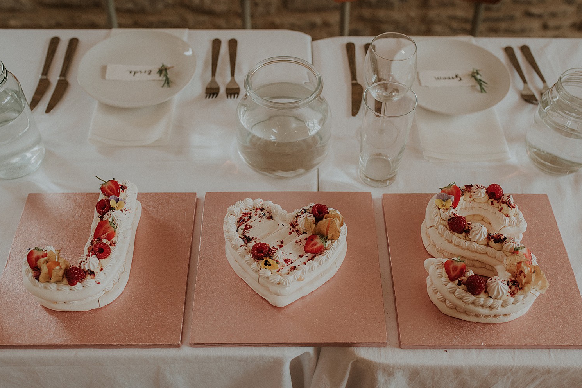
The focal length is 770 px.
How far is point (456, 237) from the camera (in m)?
1.218
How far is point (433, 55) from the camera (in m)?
1.580
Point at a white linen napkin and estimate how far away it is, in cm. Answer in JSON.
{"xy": [133, 119], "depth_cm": 146.7}
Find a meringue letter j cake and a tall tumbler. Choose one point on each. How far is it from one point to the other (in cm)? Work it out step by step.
Meringue letter j cake: at (95, 258), depth: about 117.5 cm
Tall tumbler: at (384, 130), depth: about 139.5 cm
Difference in the image plane: about 51.5 cm
Depth difference = 139.5 - 117.5 = 22.0 cm
Straight-line distance = sqrt(difference in the image plane^2 + depth difference^2) = sqrt(51.5^2 + 22.0^2) = 56.0 cm
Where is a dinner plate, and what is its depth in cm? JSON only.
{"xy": [136, 55], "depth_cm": 156.4}
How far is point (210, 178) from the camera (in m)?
1.382
